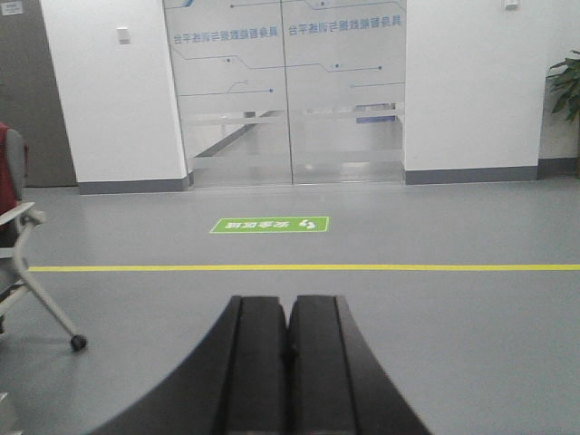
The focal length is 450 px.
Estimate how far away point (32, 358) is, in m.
1.65
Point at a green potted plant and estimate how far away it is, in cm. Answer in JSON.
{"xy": [566, 81], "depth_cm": 309.2}
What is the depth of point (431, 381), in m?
1.38
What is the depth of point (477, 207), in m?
2.85
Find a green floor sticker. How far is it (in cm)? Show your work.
Position in the image: (296, 224)
Edge pixels: (215, 225), (328, 224)
Size in pixels = sqrt((328 - 215)^2 + (225 - 224)^2) = 113 px
True size ≈ 71.2 cm
Depth = focal length * true size / size in pixels = 450 * 71.2 / 113 = 283.5 cm
